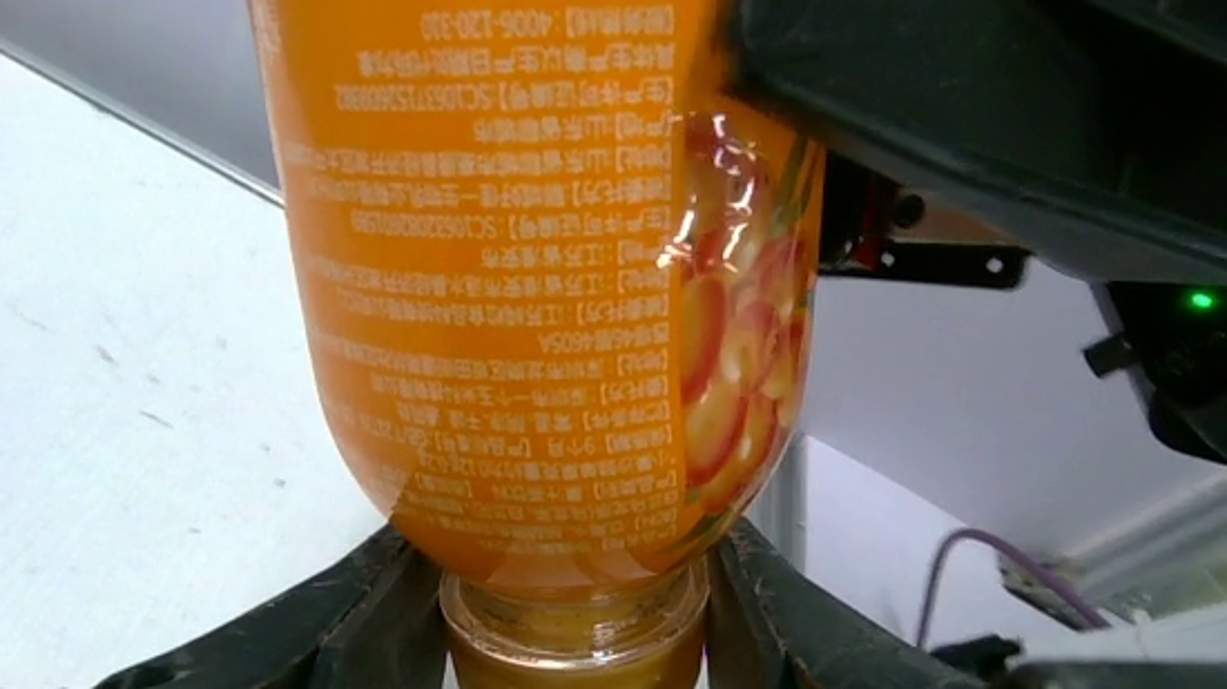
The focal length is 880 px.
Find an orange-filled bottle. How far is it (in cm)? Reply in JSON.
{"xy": [554, 241], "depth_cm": 7.9}
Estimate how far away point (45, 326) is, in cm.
44.0
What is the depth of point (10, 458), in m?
0.40
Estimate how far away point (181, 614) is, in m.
0.40
